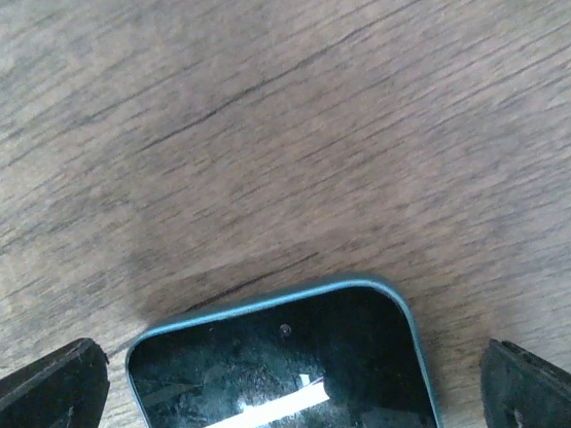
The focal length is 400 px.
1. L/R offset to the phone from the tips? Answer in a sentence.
The lateral offset of the phone from the gripper fingertips is 0.3 centimeters to the right.
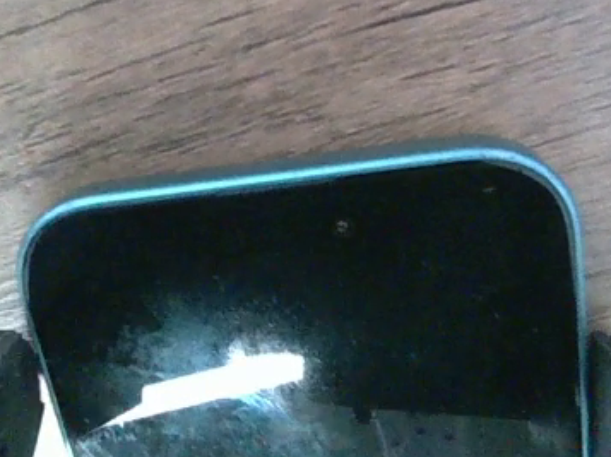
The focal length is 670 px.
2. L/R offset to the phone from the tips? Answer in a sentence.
The lateral offset of the phone from the gripper fingertips is 0.3 centimeters to the right.
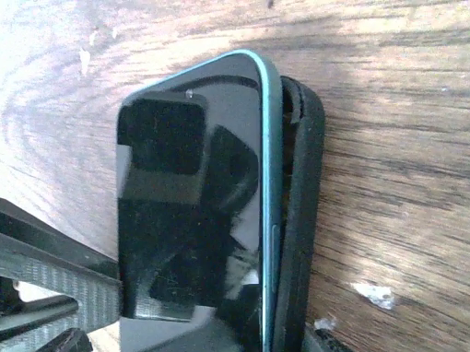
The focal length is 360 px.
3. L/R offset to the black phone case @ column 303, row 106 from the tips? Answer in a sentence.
The lateral offset of the black phone case from the gripper fingertips is 2.7 centimeters to the right.
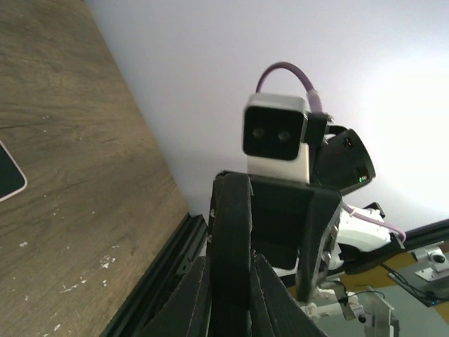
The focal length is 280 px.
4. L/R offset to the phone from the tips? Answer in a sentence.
The lateral offset of the phone from the gripper fingertips is 25.9 centimeters to the left.
